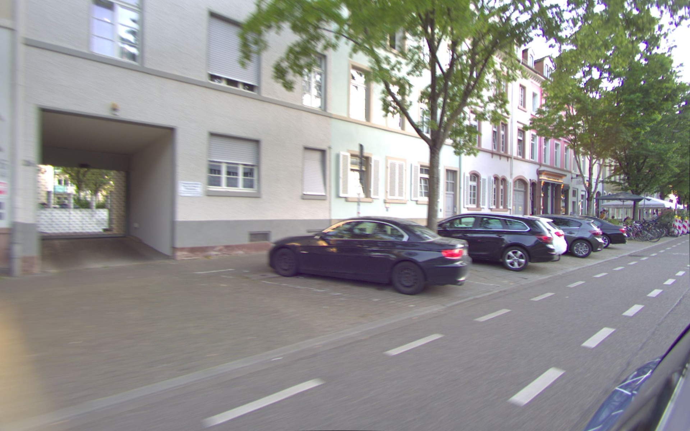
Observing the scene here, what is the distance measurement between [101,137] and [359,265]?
9717mm

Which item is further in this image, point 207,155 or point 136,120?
point 207,155

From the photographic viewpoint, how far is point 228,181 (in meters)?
10.7

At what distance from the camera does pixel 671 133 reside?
2401cm

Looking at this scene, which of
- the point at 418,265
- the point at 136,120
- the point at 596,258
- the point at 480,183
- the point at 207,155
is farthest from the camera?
the point at 480,183

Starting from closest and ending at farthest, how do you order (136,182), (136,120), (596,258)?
1. (136,120)
2. (596,258)
3. (136,182)

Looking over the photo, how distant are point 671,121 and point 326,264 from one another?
102 ft

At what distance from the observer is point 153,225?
11.6m

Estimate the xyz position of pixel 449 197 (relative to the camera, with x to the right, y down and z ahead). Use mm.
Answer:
(5550, -717, 18230)

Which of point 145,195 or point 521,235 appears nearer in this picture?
point 521,235

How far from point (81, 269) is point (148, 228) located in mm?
4356

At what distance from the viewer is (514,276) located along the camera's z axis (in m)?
8.67

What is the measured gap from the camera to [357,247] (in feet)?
23.0

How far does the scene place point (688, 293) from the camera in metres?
6.83

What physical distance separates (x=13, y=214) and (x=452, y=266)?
29.0 ft

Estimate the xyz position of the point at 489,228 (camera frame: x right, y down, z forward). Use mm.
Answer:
(4197, 460, 10059)

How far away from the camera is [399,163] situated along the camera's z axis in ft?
50.2

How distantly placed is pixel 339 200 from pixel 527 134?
1718 centimetres

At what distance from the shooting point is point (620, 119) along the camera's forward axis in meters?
17.9

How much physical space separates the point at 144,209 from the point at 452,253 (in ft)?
35.5

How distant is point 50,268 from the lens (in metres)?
7.90

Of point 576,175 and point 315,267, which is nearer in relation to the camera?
point 315,267

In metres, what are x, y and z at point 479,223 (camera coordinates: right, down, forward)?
(4.46, 0.38, 11.40)
